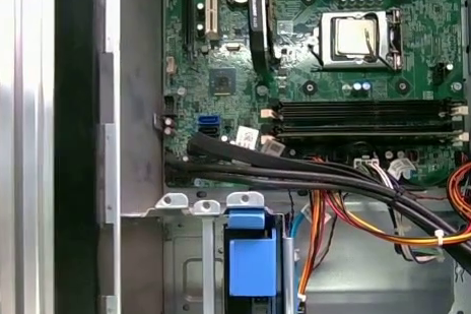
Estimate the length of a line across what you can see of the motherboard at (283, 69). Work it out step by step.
Actual size ≈ 24.3 cm
Edges: (163, 69), (463, 69)
Size in the image = 463 - 163 = 300 px
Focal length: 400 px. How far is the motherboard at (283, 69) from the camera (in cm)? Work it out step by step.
Depth = focal length × actual size / size in the image = 400 × 24.3 / 300 = 32.4 cm
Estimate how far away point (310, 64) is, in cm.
32.6
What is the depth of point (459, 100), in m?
0.313
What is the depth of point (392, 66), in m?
0.320
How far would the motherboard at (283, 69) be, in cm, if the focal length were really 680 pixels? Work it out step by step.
Depth = focal length × actual size / size in the image = 680 × 24.3 / 300 = 55.1 cm
